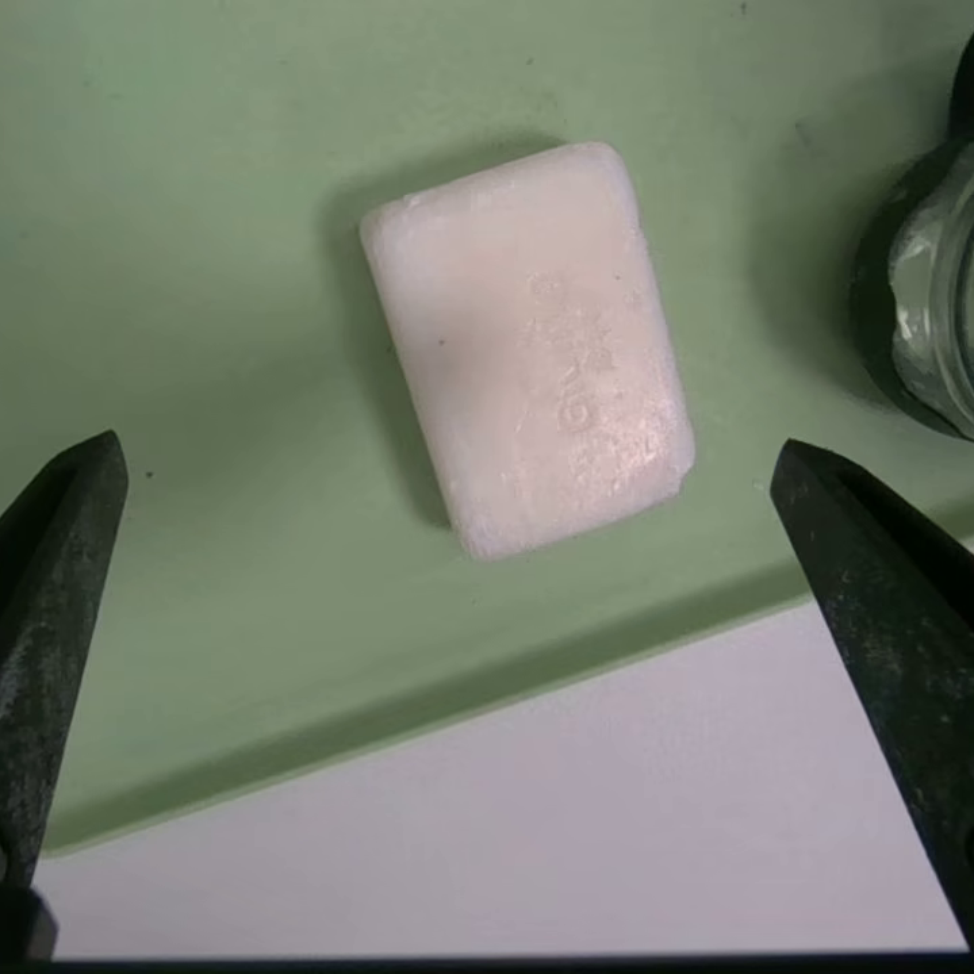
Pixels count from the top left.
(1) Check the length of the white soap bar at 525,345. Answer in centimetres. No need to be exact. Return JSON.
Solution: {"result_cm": 8}
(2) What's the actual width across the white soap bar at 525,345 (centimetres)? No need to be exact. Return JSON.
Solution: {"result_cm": 6}
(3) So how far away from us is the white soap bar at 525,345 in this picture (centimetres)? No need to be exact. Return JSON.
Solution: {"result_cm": 19}
